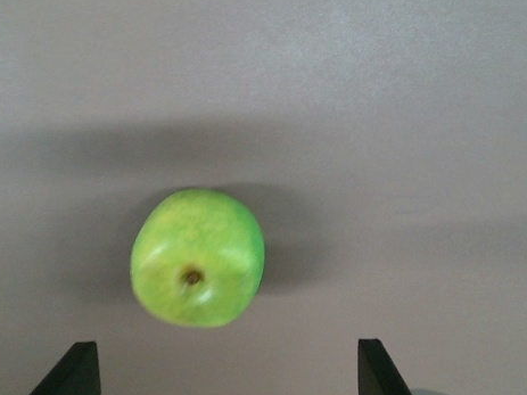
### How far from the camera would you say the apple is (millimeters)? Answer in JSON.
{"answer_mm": 243}

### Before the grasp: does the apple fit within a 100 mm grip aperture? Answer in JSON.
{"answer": true}

